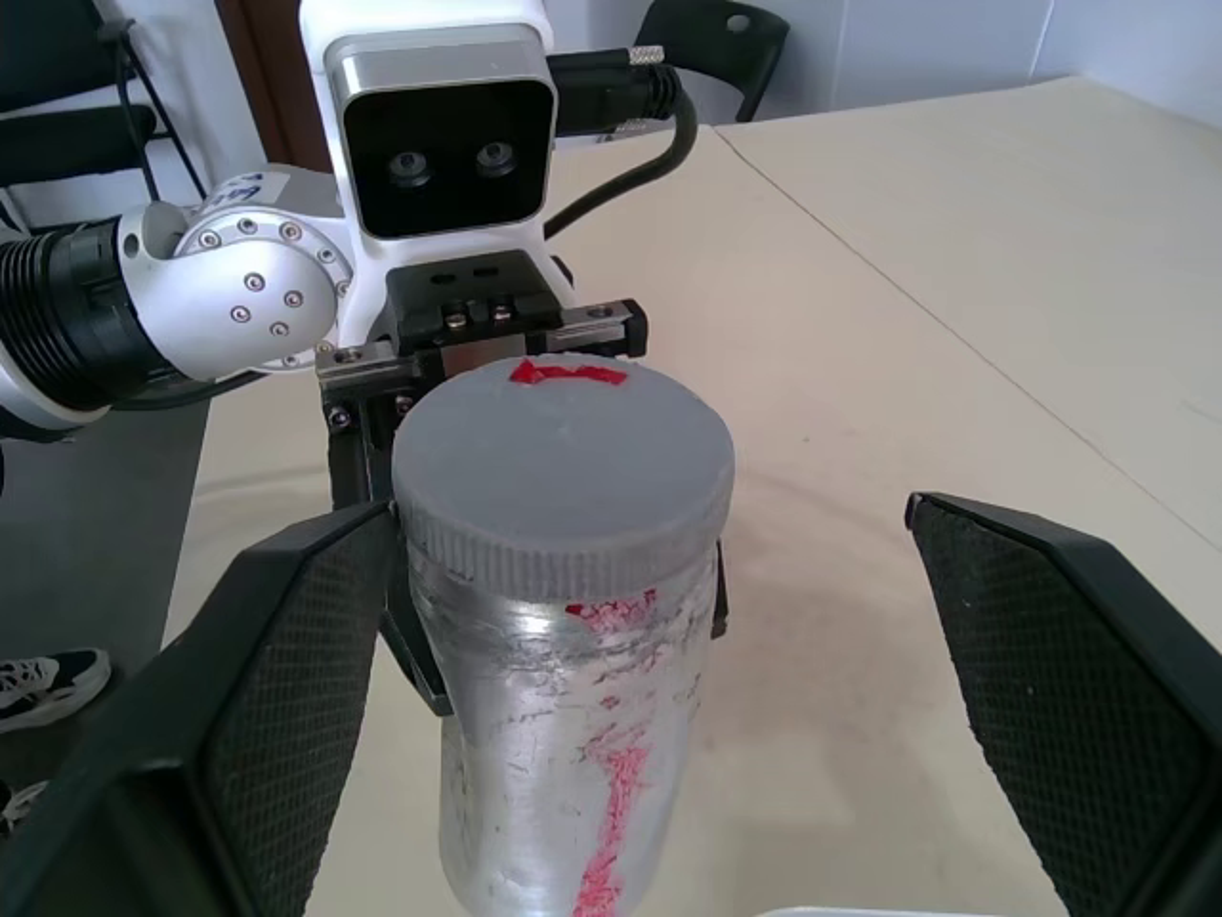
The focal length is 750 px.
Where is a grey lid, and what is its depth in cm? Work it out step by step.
Location: (554, 488)
Endpoints: (394, 478), (732, 478)
Span in pixels = 732 − 394 = 338 px
Actual span ≈ 4.4 cm
Depth = focal length × actual span ÷ span in pixels = 750 × 4.4 ÷ 338 = 9.8 cm
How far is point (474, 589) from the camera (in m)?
0.094
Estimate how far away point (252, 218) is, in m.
0.221
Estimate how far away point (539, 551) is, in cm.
8.8
